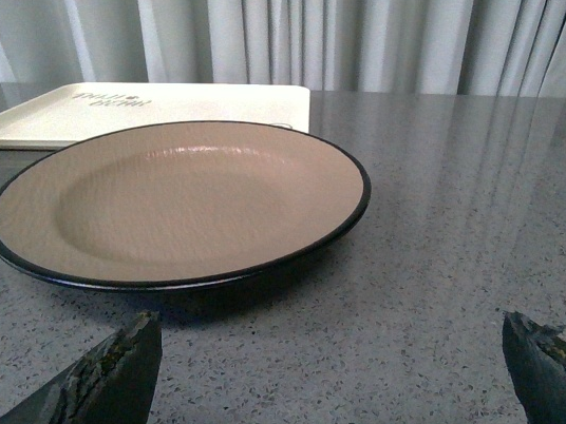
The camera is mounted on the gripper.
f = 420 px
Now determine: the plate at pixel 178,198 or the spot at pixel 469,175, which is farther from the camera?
The spot at pixel 469,175, by depth.
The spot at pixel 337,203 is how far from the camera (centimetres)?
25cm.
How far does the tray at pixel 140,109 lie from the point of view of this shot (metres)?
It's 0.59m away.
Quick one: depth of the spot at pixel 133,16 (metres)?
It's about 0.71m away.
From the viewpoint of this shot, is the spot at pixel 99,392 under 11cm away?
yes
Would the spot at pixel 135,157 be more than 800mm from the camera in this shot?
no
